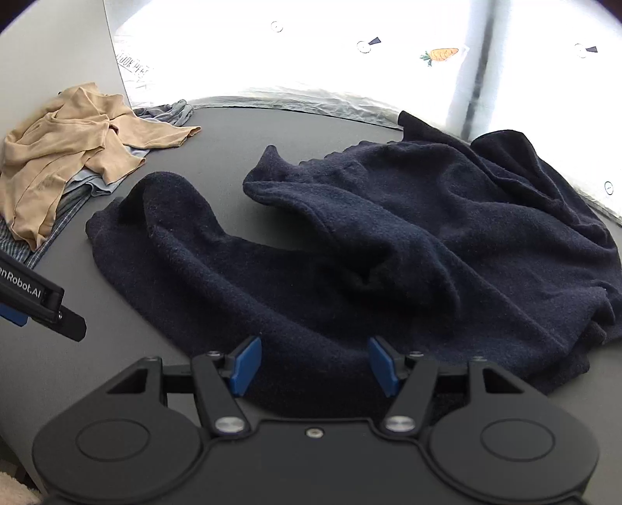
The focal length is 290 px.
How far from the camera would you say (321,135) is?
456mm

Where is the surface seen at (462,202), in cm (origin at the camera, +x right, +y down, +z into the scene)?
(15.4, -7.1, 27.2)

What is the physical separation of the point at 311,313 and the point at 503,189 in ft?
0.96

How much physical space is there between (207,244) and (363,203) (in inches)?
5.76

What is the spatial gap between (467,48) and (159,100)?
2.386 feet

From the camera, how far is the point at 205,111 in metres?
0.57

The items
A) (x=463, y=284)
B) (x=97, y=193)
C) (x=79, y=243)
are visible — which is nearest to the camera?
(x=463, y=284)

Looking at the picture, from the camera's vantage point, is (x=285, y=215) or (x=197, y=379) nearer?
(x=197, y=379)

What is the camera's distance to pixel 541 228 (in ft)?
0.85

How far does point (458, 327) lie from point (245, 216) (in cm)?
24.3

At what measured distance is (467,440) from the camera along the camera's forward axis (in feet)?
0.15

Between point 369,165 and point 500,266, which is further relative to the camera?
point 369,165

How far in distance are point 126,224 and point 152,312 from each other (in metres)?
0.14

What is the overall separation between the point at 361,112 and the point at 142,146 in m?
0.43

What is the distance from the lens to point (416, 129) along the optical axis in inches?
14.91

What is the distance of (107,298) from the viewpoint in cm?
23.7

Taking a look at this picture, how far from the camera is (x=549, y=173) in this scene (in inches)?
13.15

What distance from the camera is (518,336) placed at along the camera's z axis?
0.587 ft

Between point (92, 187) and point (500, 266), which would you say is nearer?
point (500, 266)

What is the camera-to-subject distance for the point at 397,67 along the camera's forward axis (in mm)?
422

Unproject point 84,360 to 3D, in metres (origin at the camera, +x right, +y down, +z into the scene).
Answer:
(-0.212, 0.083, 0.192)

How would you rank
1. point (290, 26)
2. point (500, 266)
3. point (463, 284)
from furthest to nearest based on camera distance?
point (290, 26) → point (500, 266) → point (463, 284)

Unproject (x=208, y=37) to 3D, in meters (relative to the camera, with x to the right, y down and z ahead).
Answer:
(-0.253, -0.543, 0.481)
